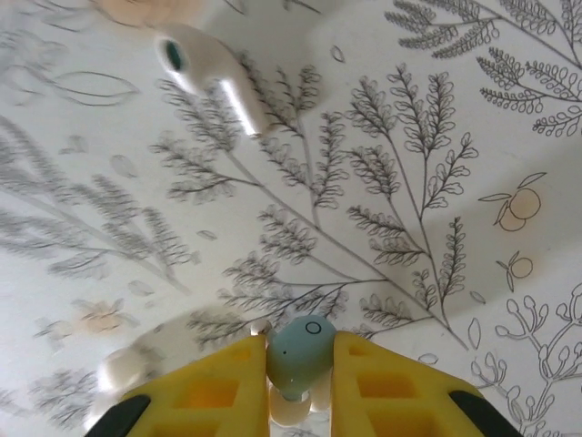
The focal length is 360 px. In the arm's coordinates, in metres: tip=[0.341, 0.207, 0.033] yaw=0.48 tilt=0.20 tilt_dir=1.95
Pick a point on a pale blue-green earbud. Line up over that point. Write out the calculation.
Pale blue-green earbud: pixel (305, 351)
Going straight down, the gripper lands at: (298, 353)
Error right in the picture ≈ 0.001 m
Error up in the picture ≈ 0.005 m
Picture right, in the arm's axes = (cos(yaw), sin(yaw)) = (cos(0.48), sin(0.48)) = (0.887, 0.462)
Picture up, in the arm's axes = (-sin(yaw), cos(yaw)) = (-0.462, 0.887)
Move = error right × picture right + error up × picture up = 0.001 × (0.887, 0.462) + 0.005 × (-0.462, 0.887) = (-0.001, 0.005) m
Goal = tip + move = (0.341, 0.207) + (-0.001, 0.005) = (0.340, 0.212) m
Length of the move = √((-0.001)² + 0.005²) = 0.005 m
Already lined up (within 0.02 m)? 0.005 < 0.02, so yes
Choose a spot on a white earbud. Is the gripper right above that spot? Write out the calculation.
White earbud: pixel (205, 68)
Going straight down, the gripper lands at: (298, 353)
Error right in the picture ≈ -0.020 m
Error up in the picture ≈ 0.071 m
Picture right, in the arm's axes = (cos(yaw), sin(yaw)) = (cos(0.48), sin(0.48)) = (0.887, 0.462)
Picture up, in the arm's axes = (-sin(yaw), cos(yaw)) = (-0.462, 0.887)
Move = error right × picture right + error up × picture up = -0.020 × (0.887, 0.462) + 0.071 × (-0.462, 0.887) = (-0.051, 0.054) m
Goal = tip + move = (0.341, 0.207) + (-0.051, 0.054) = (0.290, 0.261) m
Length of the move = √((-0.051)² + 0.054²) = 0.074 m
Lined up (within 0.02 m)? 0.074 ≥ 0.02, so no
